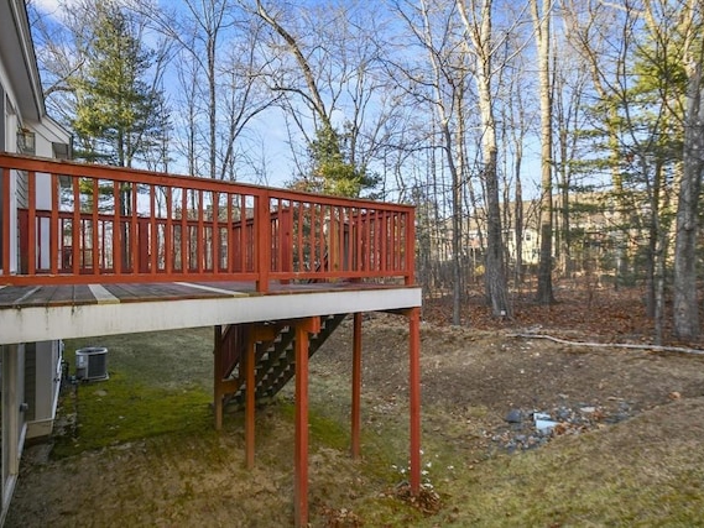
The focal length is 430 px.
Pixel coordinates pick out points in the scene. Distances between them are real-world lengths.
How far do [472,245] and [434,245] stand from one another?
161 inches

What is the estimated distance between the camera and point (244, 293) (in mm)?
3277

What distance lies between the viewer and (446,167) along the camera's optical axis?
57.2 feet

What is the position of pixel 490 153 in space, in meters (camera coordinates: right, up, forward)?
(3.70, 2.94, 11.55)

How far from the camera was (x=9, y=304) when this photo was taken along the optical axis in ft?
7.63

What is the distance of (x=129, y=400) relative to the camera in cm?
704

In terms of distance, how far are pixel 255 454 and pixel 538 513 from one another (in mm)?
3112

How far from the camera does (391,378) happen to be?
27.3 feet

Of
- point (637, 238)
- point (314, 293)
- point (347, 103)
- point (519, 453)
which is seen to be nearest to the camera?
point (314, 293)

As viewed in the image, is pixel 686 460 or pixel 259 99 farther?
pixel 259 99

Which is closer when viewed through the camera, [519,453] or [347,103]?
[519,453]

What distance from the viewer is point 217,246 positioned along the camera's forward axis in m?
3.83

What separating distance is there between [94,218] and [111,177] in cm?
28

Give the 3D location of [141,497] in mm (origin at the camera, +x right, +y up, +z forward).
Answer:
(-2050, -2281, 4226)

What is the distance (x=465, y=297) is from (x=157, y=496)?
39.7 ft

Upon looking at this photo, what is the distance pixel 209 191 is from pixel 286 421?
4.21m

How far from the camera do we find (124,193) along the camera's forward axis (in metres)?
15.5

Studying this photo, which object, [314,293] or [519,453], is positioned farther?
[519,453]

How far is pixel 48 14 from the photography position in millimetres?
15228

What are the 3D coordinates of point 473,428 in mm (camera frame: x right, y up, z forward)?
(1640, -2226, 5853)

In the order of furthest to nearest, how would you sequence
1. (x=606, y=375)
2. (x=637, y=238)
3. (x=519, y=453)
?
1. (x=637, y=238)
2. (x=606, y=375)
3. (x=519, y=453)

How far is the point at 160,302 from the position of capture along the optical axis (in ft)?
9.42

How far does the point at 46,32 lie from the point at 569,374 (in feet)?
65.1
